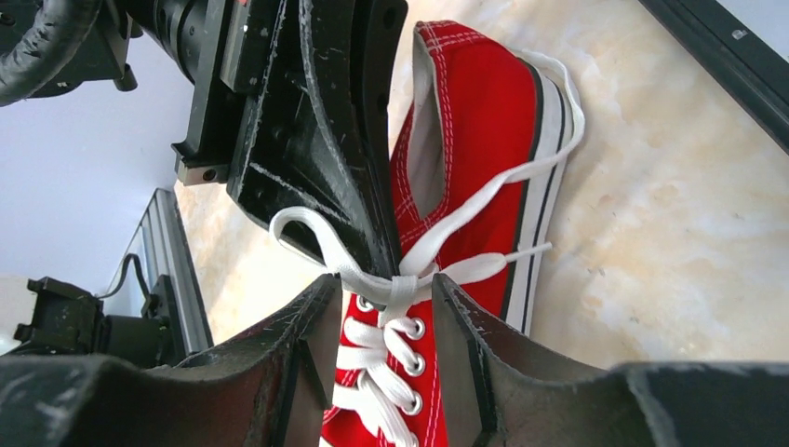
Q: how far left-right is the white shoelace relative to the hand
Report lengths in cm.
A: Left by 0.2 cm.
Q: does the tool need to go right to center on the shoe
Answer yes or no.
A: Yes.
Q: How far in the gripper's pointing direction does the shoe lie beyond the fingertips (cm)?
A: 6.4 cm.
